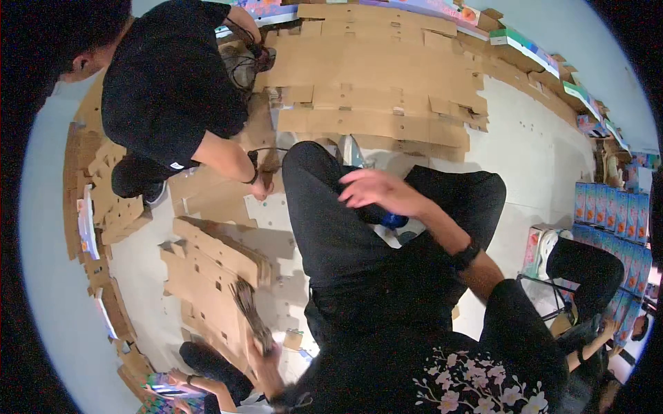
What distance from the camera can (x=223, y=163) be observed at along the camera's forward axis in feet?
1.30

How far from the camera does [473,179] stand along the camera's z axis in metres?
0.57

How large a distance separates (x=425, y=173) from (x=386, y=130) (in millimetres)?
200

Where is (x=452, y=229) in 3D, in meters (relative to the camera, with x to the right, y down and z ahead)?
(0.193, 0.019, 0.340)

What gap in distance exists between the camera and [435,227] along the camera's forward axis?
352mm

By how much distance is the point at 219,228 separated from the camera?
78.6cm

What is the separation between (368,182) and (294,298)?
664 mm

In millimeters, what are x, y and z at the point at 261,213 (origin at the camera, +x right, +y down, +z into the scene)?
(-321, -21, 788)

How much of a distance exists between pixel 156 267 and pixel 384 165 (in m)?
1.34

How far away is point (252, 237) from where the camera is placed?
0.80m

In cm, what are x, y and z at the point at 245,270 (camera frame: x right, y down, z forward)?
(-30.0, 15.6, 58.9)

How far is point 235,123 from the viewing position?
2.265ft

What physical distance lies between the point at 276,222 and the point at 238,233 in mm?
173

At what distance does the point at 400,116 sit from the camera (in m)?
0.62

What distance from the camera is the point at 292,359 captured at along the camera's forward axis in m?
0.86

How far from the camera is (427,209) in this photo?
35.1cm
